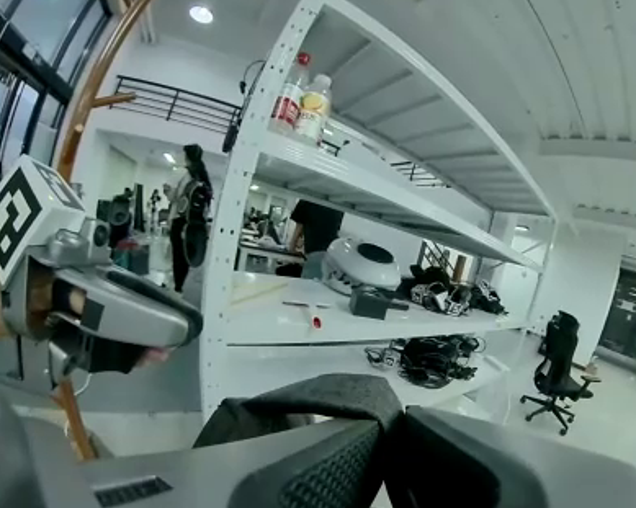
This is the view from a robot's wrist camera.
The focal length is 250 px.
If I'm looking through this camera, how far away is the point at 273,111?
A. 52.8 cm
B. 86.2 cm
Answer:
A
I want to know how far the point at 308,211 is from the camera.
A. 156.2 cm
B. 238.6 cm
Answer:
B
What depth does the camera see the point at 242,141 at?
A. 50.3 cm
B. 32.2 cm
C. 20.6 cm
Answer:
A
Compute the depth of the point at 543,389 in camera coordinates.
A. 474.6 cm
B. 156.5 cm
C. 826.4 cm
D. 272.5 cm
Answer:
B
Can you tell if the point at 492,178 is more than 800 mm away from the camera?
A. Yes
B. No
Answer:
A
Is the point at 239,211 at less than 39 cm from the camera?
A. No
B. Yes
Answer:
A
